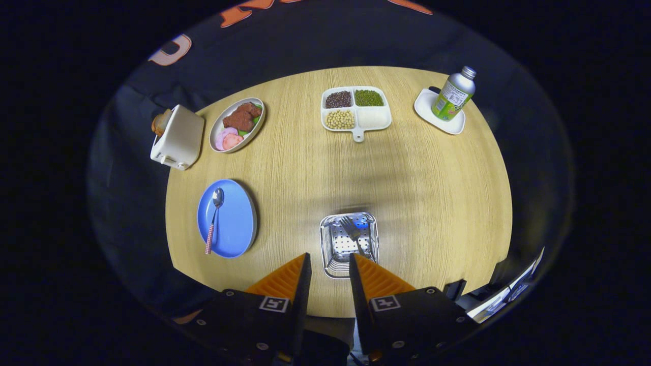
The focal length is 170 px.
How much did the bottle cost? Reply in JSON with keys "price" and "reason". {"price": null, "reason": "The photo can't show what the bottle cost."}
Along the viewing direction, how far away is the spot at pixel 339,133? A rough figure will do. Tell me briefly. About 33 cm from the camera.
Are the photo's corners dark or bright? The corners are dark, outside the rounded fisheye view.
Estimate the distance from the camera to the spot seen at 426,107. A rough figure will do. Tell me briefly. It's roughly 29 cm from the lens.
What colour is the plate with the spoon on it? The plate is blue.
